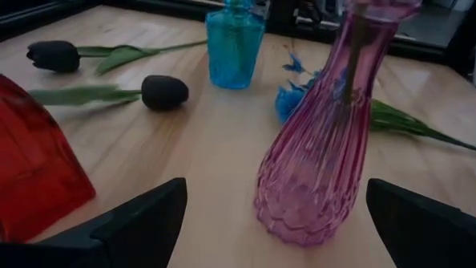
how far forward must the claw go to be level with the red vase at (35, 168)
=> 3.2 cm
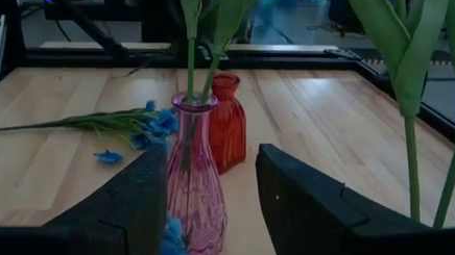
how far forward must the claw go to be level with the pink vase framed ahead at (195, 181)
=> 13.1 cm
